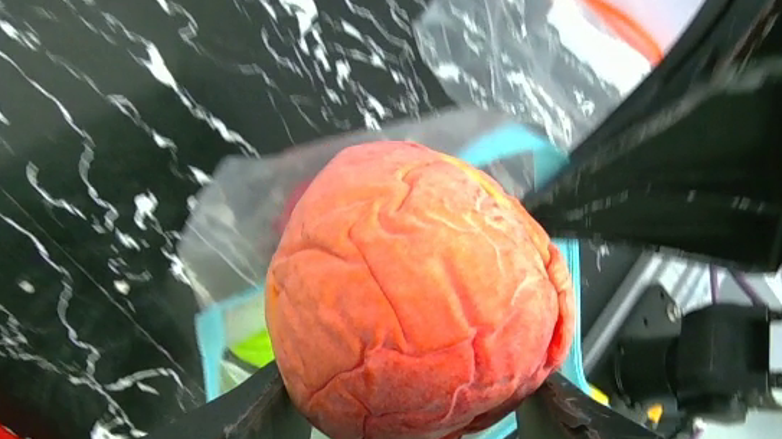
Can you estimate how wide the peach actually is in cm? Round it.
Answer: 6 cm.
